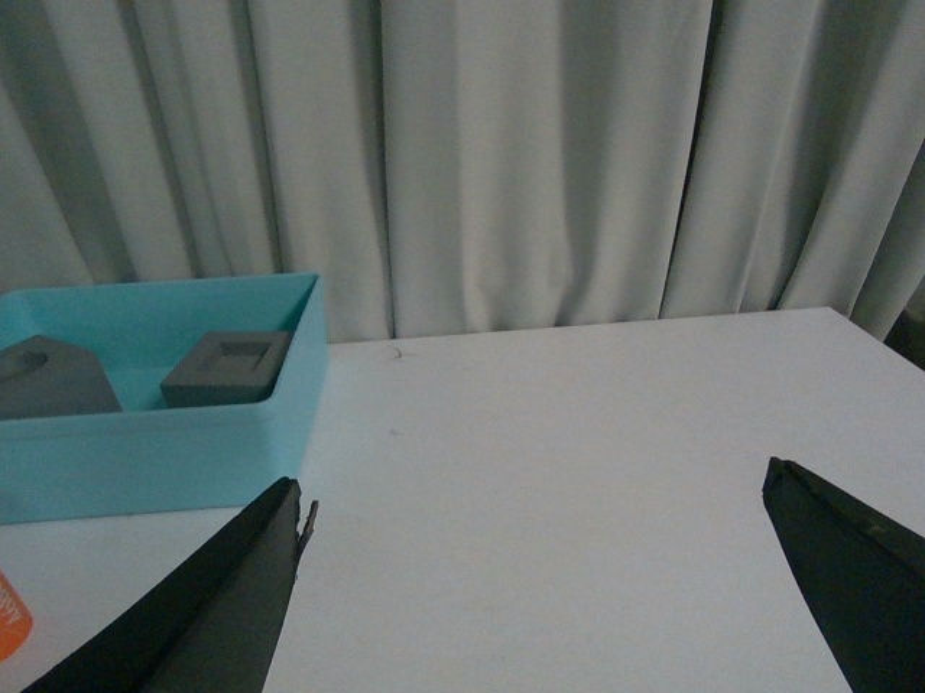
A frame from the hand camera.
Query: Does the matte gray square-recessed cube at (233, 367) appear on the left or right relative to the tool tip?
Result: left
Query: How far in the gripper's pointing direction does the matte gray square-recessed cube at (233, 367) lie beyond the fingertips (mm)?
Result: 342 mm
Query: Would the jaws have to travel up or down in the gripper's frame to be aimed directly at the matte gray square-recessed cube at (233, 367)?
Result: down
